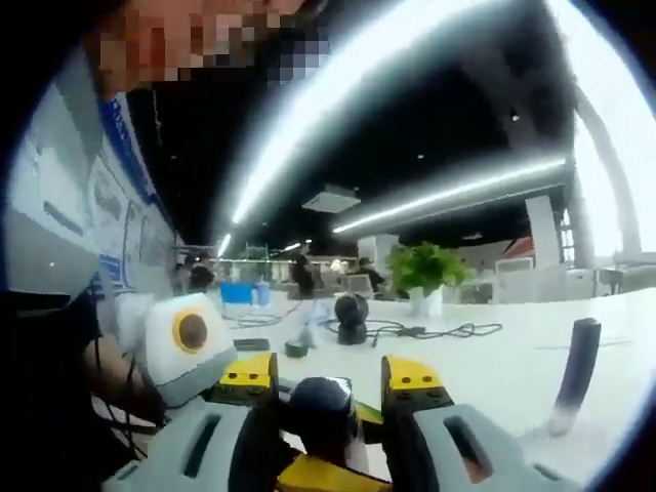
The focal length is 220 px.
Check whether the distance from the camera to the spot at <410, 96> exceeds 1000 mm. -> Yes
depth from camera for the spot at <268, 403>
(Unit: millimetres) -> Somewhere near 60 mm.
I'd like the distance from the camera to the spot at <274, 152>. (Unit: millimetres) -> 2653 mm or so.
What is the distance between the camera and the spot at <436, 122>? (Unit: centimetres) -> I'd say 209.1 cm.
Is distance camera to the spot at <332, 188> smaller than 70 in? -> No
